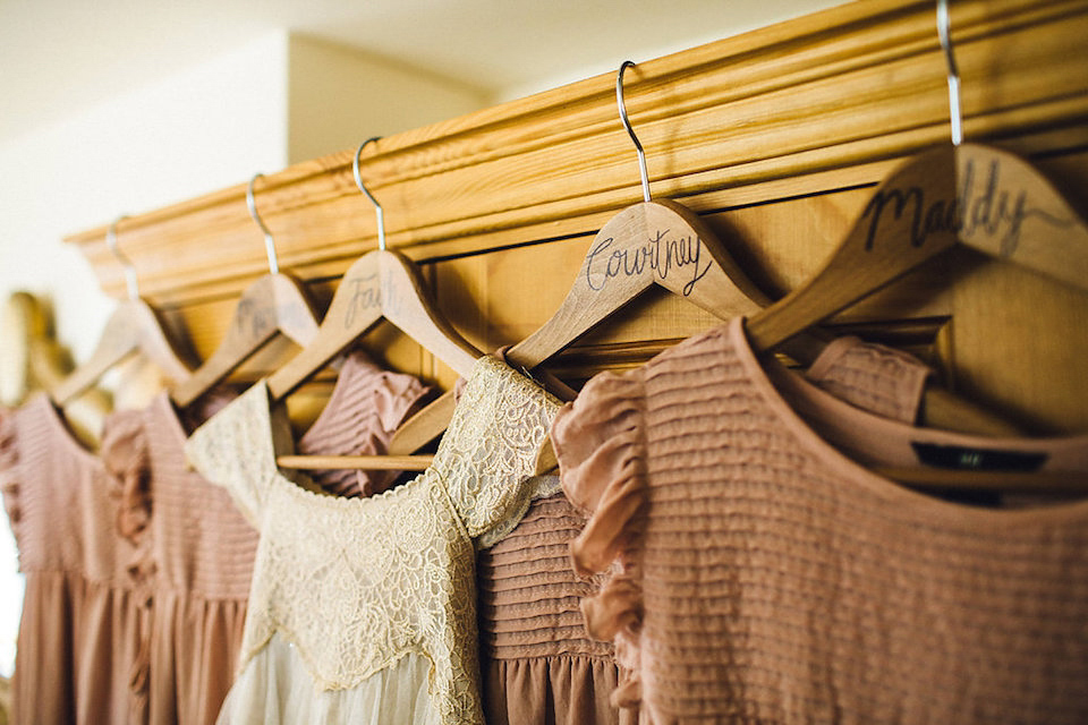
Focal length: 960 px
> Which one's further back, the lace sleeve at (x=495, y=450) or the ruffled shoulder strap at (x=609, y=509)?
lace sleeve
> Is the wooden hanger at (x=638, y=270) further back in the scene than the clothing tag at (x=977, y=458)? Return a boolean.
true
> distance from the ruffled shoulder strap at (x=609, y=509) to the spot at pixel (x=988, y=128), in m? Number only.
0.267
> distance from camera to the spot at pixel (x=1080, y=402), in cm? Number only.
45.6
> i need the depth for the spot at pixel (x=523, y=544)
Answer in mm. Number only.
611
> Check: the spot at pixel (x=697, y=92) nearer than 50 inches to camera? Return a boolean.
true
